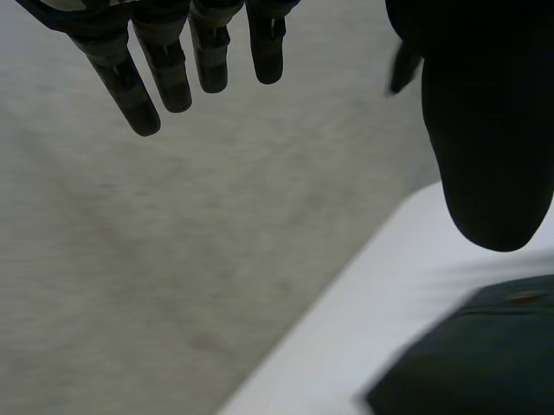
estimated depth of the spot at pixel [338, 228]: 77 centimetres.
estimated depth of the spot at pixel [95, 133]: 61 centimetres.
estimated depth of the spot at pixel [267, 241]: 69 centimetres.
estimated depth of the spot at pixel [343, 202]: 79 centimetres.
